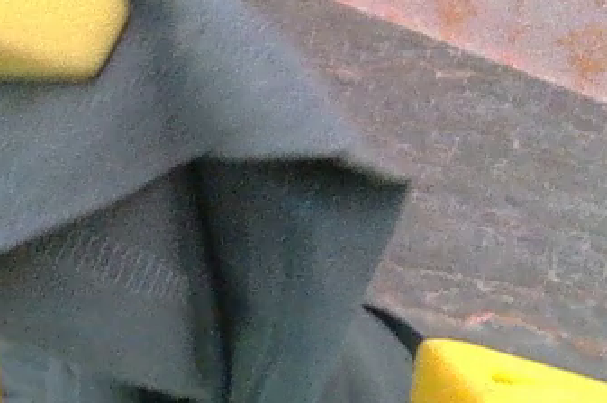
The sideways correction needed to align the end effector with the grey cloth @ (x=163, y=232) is 0.7 centimetres to the left.
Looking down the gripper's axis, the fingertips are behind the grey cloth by 3.3 centimetres.
